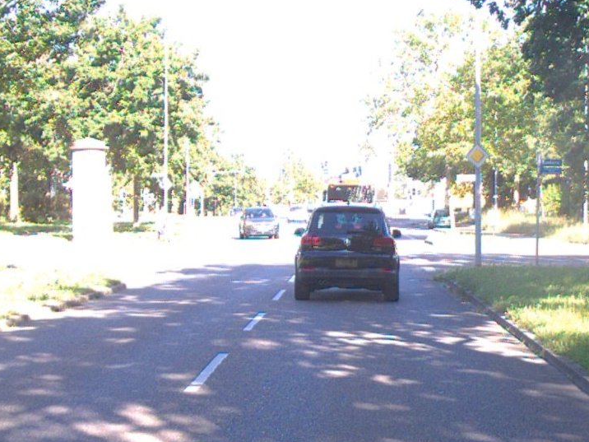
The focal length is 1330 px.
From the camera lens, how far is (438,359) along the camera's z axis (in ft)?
46.2

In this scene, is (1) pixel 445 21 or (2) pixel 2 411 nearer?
(2) pixel 2 411

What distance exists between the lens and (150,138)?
6364 cm

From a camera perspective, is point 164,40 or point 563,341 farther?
point 164,40

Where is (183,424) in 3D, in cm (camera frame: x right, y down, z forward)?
(-81, 142, 984)

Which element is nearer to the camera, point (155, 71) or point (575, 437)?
point (575, 437)

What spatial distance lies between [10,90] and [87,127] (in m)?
34.2

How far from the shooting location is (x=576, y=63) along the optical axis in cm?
1814

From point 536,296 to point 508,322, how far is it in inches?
108

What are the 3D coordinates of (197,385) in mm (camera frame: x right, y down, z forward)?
(-855, 1392, 11911)

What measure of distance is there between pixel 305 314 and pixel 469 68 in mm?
43033

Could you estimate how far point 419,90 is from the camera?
200ft

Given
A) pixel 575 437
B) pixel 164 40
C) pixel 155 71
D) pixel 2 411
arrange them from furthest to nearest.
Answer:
pixel 164 40 > pixel 155 71 > pixel 2 411 > pixel 575 437

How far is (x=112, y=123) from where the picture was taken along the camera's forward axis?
60.3 metres

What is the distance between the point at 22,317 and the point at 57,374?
22.5ft

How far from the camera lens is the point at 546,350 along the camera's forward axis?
14.6 metres

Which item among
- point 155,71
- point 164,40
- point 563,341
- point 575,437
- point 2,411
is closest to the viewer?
point 575,437

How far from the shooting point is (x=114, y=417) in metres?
10.2

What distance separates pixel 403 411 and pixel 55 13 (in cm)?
2190

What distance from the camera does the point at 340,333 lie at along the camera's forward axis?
671 inches

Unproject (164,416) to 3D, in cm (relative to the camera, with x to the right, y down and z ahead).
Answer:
(-97, 141, 1016)

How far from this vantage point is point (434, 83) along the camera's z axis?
61.5m

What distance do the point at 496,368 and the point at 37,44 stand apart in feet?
56.9
